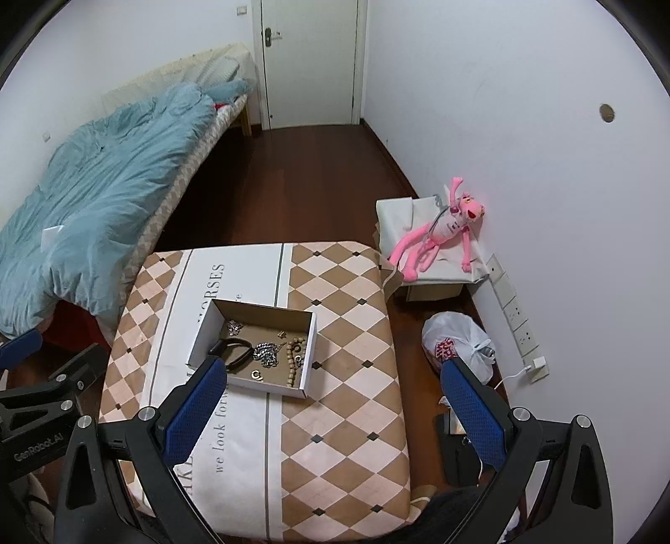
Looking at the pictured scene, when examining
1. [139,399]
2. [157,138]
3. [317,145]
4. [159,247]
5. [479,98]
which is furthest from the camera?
[317,145]

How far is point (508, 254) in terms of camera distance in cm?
67.6

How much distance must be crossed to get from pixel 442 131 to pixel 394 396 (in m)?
1.07

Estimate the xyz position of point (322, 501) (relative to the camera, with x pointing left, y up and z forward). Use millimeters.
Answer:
(15, -310, 274)

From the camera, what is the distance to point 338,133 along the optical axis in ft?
6.62

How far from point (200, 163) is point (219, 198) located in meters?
0.48

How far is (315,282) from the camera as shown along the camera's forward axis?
0.50m

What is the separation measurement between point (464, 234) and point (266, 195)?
3.591 ft

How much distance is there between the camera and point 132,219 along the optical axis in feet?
1.72

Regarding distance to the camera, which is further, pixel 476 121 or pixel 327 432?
pixel 476 121

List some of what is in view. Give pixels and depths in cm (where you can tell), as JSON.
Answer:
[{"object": "band", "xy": [236, 351]}, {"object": "blue duvet", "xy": [104, 184]}, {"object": "white plastic bag", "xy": [456, 345], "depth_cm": 70.5}, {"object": "pink plush toy", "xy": [440, 236], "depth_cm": 87.4}, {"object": "wall socket strip", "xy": [517, 322], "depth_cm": 65.0}]

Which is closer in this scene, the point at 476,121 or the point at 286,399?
the point at 286,399

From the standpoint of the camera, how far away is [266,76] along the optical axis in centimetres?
163.9

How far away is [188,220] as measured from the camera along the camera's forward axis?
50.89 inches

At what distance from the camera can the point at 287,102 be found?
1892mm

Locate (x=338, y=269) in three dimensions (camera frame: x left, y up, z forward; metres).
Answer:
(-0.011, 0.030, 0.521)

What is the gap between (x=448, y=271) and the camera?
846mm

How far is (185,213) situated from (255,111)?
1311mm
